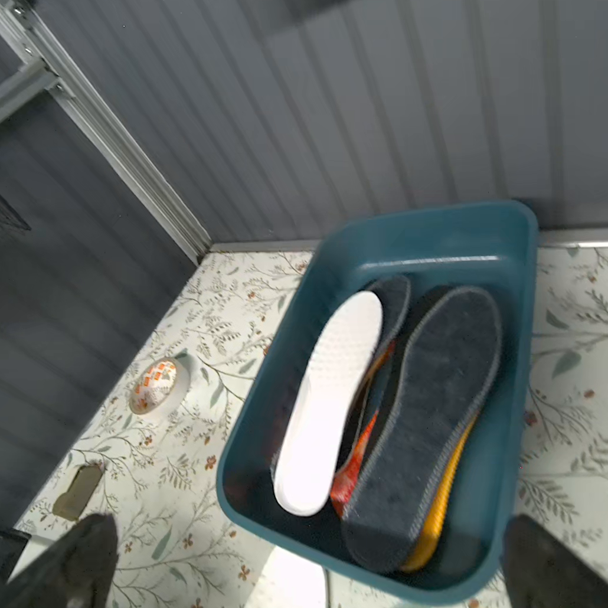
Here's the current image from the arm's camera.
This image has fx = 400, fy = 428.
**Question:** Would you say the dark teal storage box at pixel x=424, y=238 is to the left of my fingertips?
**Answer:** no

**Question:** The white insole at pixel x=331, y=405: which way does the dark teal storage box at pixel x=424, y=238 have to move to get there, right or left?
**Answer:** left

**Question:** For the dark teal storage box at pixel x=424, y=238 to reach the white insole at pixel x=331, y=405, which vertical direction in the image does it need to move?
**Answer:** down

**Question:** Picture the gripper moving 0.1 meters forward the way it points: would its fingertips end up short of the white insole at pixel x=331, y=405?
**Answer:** yes

